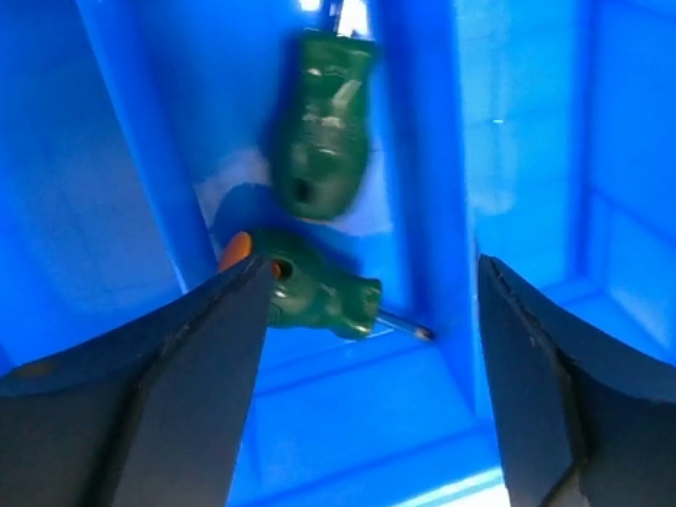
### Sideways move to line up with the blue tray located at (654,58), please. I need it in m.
Right: 0.094 meters.

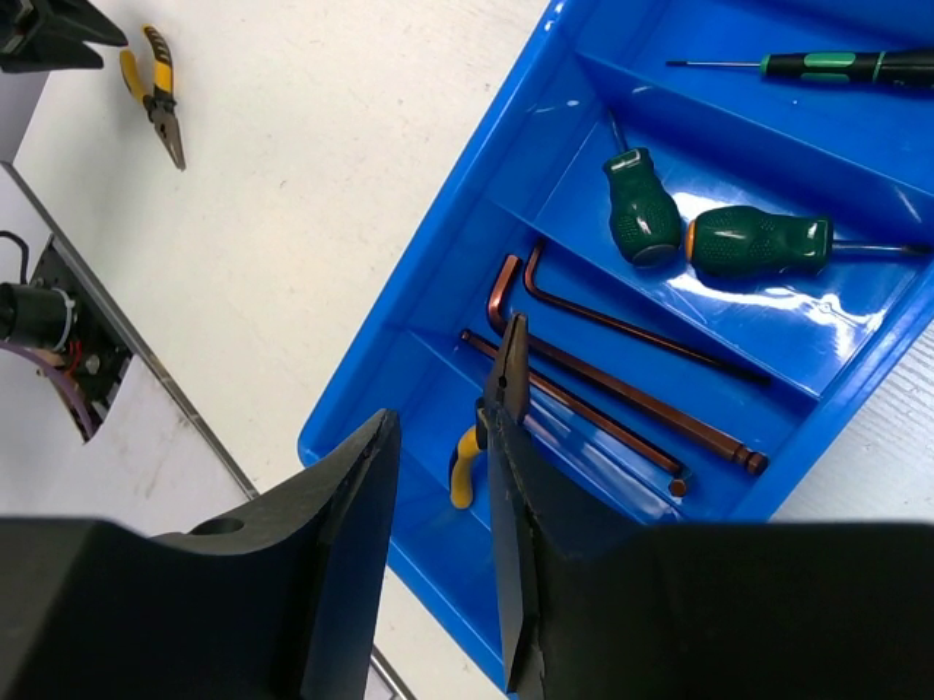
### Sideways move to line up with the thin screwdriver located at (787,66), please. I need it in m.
Right: 0.159 meters.

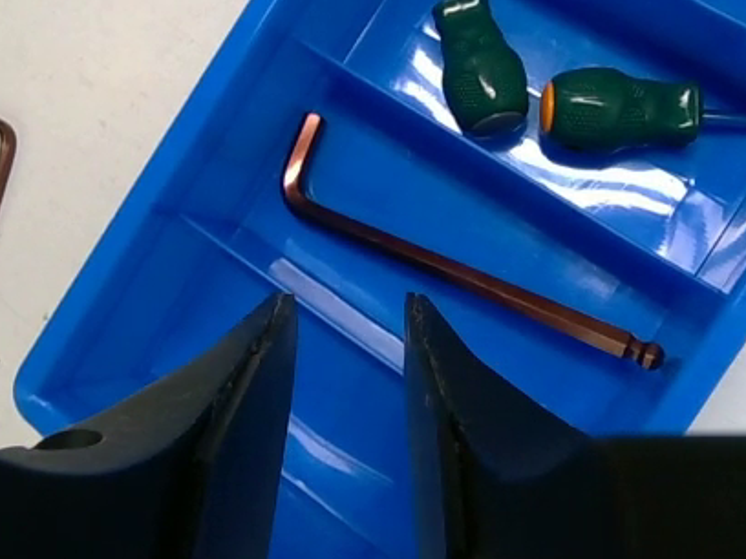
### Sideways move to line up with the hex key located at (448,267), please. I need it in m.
Right: 0.034 meters.

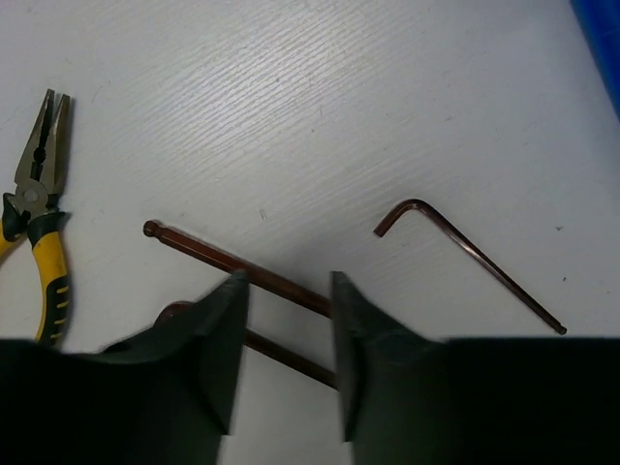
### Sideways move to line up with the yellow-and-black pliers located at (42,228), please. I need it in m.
Left: 0.145 meters.

